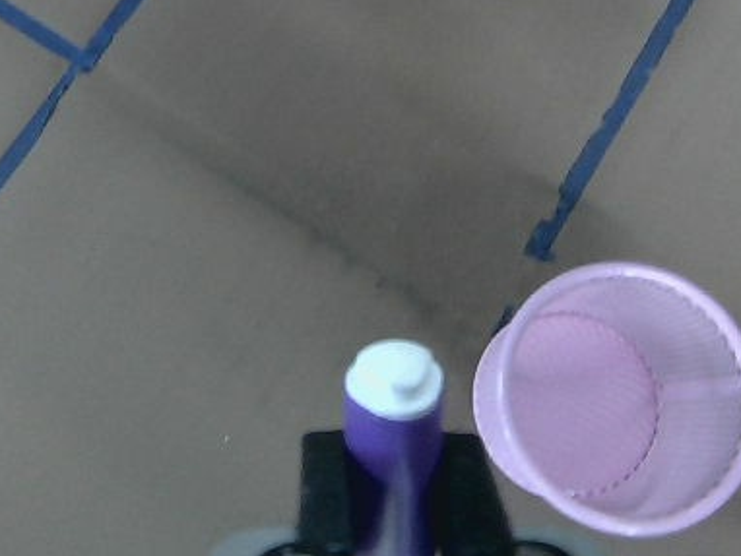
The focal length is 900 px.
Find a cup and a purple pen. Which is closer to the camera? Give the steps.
Cup: at (617, 467), depth: about 38.3 cm
Purple pen: at (388, 467), depth: about 14.4 cm
Compare the depths: 14.4 < 38.3
Closer to the camera: purple pen
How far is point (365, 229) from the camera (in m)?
0.425
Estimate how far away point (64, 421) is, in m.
0.404
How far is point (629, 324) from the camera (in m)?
0.376
